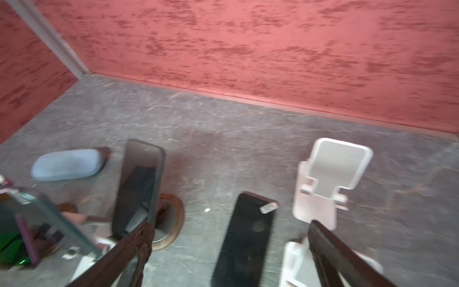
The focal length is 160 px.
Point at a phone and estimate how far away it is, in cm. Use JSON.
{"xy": [241, 258], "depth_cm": 25.9}
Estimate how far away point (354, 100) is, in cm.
37.6
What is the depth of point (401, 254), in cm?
24.4
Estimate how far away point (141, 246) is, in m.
0.090
